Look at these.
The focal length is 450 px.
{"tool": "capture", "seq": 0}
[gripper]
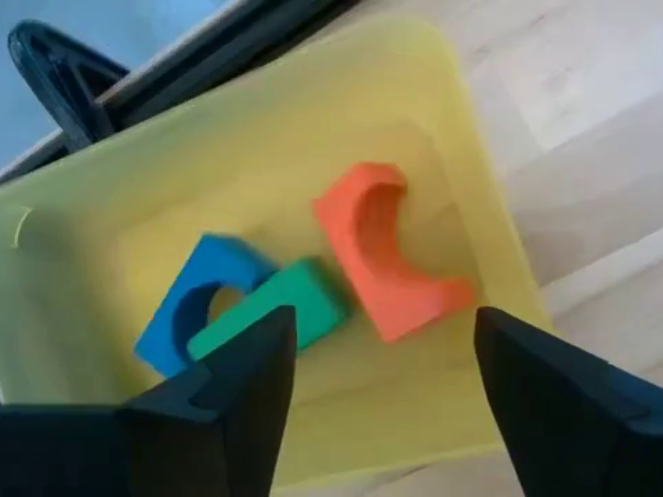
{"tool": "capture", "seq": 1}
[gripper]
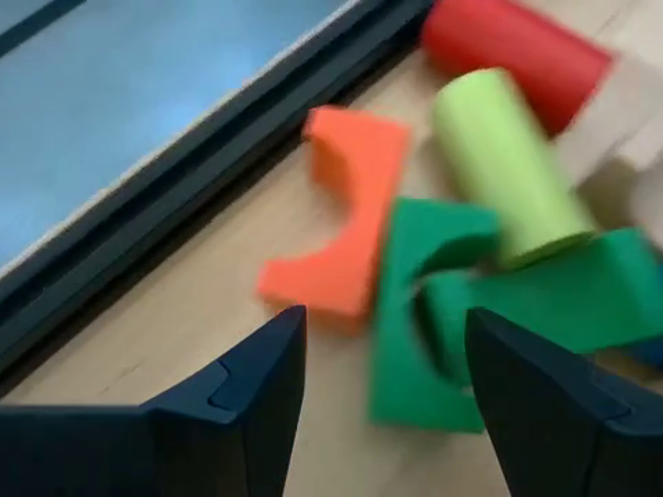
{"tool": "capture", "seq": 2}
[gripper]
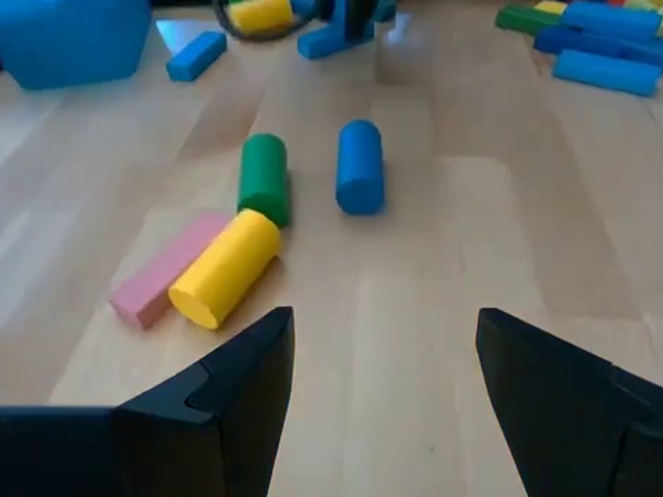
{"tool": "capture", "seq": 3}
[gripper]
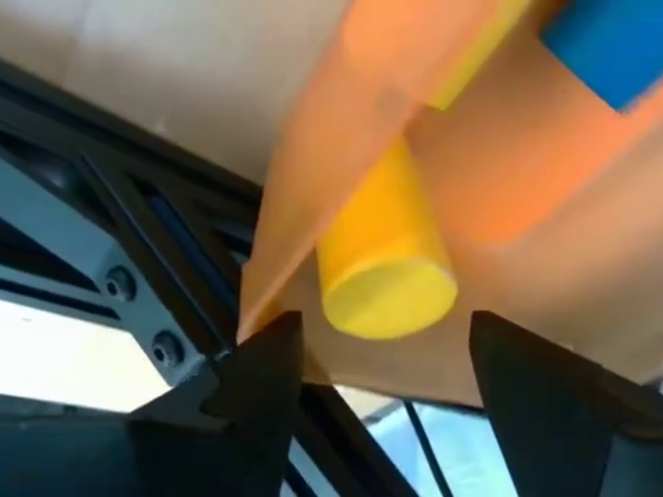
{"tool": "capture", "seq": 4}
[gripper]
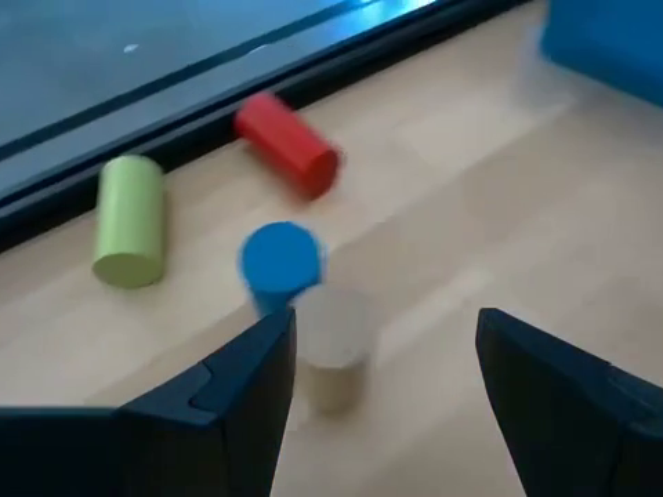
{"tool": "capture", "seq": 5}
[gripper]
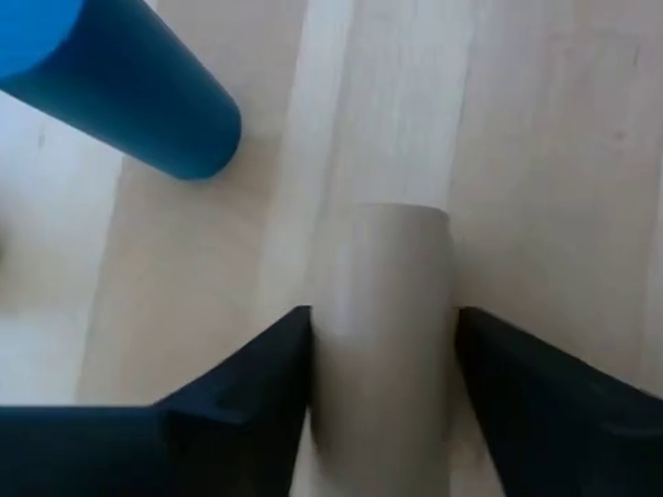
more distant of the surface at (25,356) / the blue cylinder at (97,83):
The surface at (25,356)
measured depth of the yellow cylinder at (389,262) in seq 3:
88mm
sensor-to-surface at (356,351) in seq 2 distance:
216mm
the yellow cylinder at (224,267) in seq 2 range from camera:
223mm
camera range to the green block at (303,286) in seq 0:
171mm
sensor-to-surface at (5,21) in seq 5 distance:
67mm
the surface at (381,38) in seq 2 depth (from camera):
448mm
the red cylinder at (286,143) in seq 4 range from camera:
233mm
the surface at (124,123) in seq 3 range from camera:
124mm
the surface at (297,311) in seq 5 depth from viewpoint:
101mm
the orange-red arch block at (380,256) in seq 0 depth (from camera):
175mm
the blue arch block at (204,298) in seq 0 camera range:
201mm
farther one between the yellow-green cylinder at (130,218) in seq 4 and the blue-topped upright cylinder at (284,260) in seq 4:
The yellow-green cylinder
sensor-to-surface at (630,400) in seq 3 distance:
61mm
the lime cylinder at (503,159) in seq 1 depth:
129mm
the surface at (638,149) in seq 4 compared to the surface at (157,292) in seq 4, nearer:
The surface at (157,292) in seq 4
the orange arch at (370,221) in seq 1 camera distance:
121mm
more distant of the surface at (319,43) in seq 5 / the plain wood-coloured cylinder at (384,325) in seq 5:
The surface at (319,43) in seq 5
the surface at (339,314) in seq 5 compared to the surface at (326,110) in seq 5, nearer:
The surface at (339,314) in seq 5
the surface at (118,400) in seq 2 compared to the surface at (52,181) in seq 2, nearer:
The surface at (118,400) in seq 2
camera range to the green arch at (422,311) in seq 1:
120mm
